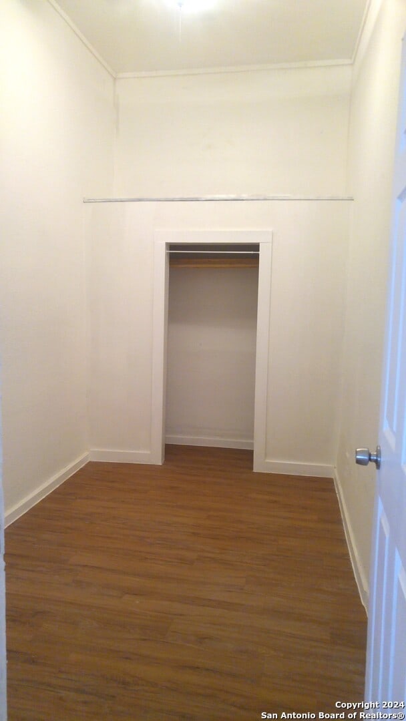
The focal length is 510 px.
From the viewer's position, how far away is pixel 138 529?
125 inches

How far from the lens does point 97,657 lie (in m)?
2.07

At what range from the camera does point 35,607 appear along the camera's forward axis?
238cm

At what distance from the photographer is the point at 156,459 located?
4359mm

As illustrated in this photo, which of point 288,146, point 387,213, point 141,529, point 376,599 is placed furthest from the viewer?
point 288,146

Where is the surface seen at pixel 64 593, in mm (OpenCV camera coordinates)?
(-674, 1135, 2486)

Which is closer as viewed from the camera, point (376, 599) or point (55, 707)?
point (376, 599)

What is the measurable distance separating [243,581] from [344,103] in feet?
13.0

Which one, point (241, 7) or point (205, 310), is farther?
point (205, 310)

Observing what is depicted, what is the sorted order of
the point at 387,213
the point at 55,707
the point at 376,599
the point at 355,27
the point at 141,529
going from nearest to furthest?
the point at 376,599
the point at 55,707
the point at 387,213
the point at 141,529
the point at 355,27

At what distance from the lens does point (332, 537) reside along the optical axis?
3.12 metres

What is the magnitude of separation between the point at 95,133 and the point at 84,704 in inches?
160

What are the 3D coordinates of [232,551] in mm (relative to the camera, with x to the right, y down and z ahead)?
(166, 1095, 2926)

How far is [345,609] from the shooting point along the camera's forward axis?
2.42 meters

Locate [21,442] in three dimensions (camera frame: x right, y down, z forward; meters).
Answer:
(-1.17, 0.53, 3.30)

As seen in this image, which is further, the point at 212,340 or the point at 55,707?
the point at 212,340

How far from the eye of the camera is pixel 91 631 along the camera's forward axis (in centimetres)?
222

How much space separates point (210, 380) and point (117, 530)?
210cm

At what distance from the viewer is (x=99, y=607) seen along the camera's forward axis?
7.85 feet

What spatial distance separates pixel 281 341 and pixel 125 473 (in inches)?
65.1

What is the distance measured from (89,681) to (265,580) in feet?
3.39

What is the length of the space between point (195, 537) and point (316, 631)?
100 centimetres

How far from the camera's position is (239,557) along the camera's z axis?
287 cm
